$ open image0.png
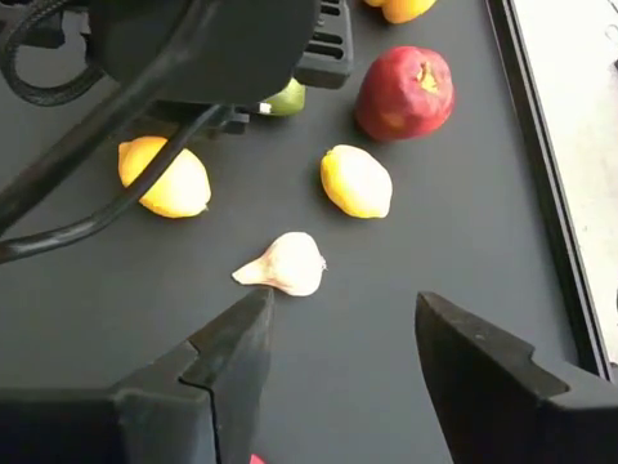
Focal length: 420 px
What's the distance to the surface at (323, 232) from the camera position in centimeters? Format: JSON {"result_cm": 36.0}
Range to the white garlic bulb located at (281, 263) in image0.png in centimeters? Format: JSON {"result_cm": 30.6}
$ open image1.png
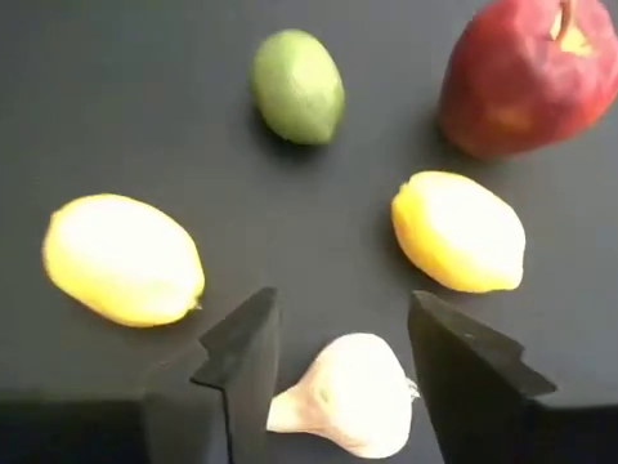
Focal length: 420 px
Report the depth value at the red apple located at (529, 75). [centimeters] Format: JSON {"result_cm": 18.2}
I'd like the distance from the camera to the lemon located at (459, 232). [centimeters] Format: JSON {"result_cm": 18.5}
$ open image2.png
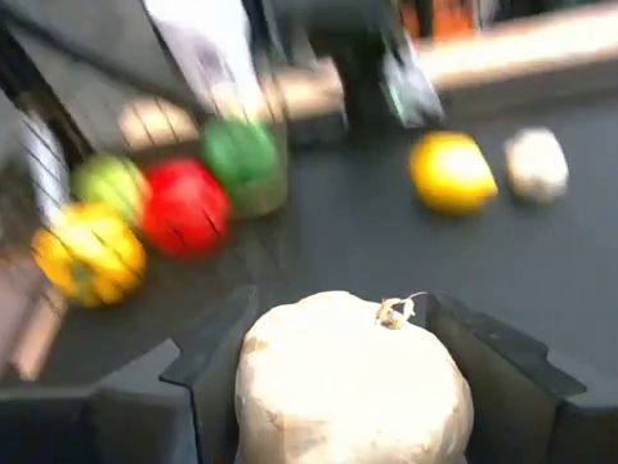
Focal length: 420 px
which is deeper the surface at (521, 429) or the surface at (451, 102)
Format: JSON {"result": "surface at (451, 102)"}
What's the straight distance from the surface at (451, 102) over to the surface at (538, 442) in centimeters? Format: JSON {"result_cm": 47.0}
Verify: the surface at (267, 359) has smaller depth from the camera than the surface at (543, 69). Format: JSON {"result": true}
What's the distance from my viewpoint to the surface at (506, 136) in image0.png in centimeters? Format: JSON {"result_cm": 46.5}
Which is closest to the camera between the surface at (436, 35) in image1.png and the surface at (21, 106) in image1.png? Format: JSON {"result": "surface at (21, 106) in image1.png"}
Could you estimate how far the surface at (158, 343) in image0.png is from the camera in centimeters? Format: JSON {"result_cm": 29.5}
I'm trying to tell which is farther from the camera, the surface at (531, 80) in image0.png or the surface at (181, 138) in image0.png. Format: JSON {"result": "surface at (531, 80) in image0.png"}
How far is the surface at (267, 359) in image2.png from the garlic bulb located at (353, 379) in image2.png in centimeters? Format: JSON {"result_cm": 1.7}
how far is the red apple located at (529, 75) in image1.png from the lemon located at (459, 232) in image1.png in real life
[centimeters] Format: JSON {"result_cm": 7.5}
